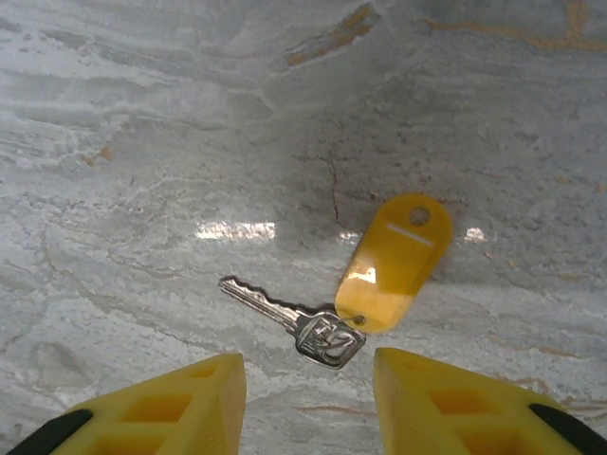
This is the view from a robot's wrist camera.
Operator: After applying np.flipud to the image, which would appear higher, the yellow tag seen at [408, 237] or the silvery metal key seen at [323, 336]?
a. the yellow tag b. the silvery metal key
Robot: b.
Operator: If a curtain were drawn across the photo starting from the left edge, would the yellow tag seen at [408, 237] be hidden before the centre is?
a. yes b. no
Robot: b.
